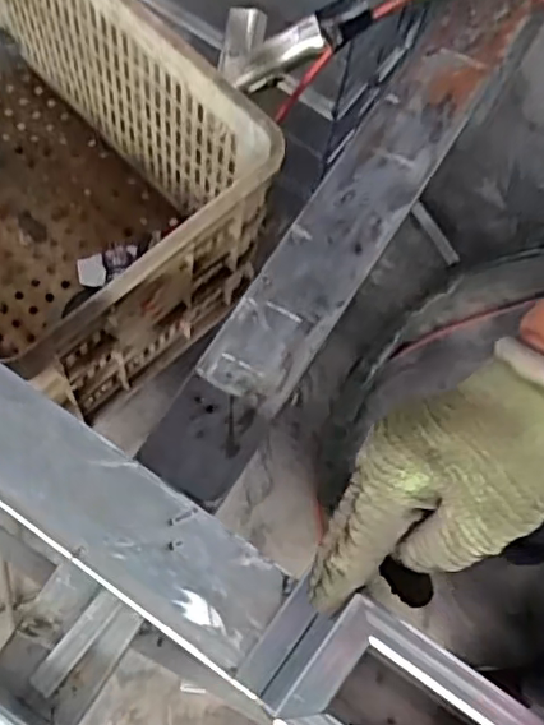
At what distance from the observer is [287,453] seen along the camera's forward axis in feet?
4.21

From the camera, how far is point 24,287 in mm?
950

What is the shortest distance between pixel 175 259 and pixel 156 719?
75.6 cm

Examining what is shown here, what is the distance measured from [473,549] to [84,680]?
330mm

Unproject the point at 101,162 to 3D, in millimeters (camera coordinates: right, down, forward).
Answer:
(-227, -258, 1023)

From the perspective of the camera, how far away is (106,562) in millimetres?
489

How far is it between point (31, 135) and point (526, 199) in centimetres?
91.9

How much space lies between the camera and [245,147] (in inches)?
30.15

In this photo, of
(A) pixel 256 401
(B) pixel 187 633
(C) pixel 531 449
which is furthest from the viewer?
(A) pixel 256 401

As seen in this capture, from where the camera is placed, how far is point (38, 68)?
1014mm

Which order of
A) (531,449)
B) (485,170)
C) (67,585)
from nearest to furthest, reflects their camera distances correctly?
1. (531,449)
2. (67,585)
3. (485,170)

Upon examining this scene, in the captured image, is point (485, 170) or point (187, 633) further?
point (485, 170)

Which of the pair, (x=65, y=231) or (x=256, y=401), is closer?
(x=256, y=401)

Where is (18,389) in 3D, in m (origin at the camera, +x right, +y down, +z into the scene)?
(-0.177, 0.020, 0.521)

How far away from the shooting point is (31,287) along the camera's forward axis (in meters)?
0.95

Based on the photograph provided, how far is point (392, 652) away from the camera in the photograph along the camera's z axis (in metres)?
0.40

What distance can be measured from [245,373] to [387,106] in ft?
0.96

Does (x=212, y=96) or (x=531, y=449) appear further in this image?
(x=212, y=96)

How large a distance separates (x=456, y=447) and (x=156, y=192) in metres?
0.74

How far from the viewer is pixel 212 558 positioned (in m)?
0.50

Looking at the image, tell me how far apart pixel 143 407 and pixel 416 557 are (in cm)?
92.2

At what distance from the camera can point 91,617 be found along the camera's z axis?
55.0 cm

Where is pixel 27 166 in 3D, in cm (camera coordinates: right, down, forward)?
(-32.1, -25.1, 100.2)
